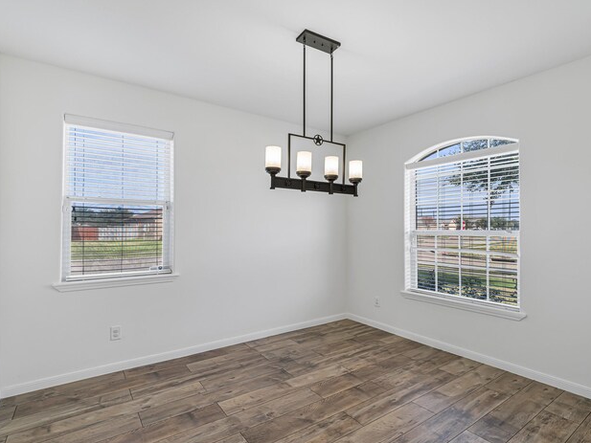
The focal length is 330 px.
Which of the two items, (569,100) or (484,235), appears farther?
(484,235)

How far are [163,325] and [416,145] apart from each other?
345cm

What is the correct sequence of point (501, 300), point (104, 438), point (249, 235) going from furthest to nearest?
point (249, 235)
point (501, 300)
point (104, 438)

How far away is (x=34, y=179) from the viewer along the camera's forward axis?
273cm

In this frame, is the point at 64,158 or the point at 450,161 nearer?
the point at 64,158

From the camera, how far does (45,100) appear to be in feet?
9.08

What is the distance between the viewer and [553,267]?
281 cm

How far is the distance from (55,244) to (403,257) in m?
3.62

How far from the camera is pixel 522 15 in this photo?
6.94 feet

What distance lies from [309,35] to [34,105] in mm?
2324

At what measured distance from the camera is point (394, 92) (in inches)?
131

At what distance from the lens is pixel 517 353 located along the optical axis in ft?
9.96

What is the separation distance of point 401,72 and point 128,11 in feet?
7.09

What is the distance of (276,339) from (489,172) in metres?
2.98

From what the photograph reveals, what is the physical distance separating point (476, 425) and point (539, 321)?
122 cm

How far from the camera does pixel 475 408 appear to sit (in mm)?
2477

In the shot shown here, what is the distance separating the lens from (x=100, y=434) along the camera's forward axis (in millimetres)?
2150

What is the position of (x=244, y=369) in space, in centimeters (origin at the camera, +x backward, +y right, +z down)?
(-314, -48, 142)

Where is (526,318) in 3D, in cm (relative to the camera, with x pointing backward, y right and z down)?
(-298, 210, 88)

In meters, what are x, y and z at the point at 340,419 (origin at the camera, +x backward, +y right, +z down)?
(-2.34, 0.32, 1.41)

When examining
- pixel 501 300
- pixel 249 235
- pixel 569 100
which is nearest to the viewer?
pixel 569 100

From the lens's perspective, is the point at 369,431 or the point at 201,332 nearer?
the point at 369,431

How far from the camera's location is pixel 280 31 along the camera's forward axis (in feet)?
7.57
